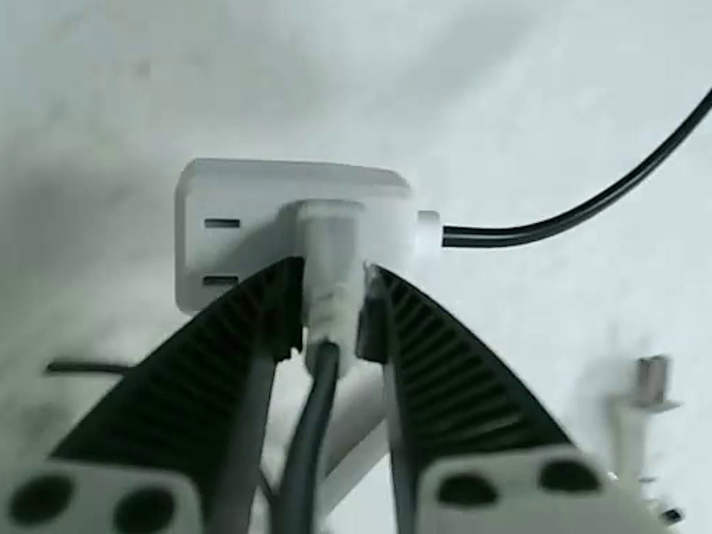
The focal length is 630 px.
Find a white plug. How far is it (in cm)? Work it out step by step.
Position in the image: (326, 230)
Edge pixels: (303, 289), (364, 288)
Size in the image = √((364 - 303)² + (289 - 288)²) = 61 px
Physical size ≈ 1.3 cm
Distance = focal length · physical size / size in the image = 630 · 1.3 / 61 = 13.4 cm
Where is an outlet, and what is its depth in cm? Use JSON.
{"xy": [234, 222], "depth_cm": 14.4}
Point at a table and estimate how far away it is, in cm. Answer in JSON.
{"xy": [114, 3], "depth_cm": 20.0}
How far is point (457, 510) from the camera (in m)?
0.072
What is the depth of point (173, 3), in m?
0.203
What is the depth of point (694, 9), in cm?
23.9
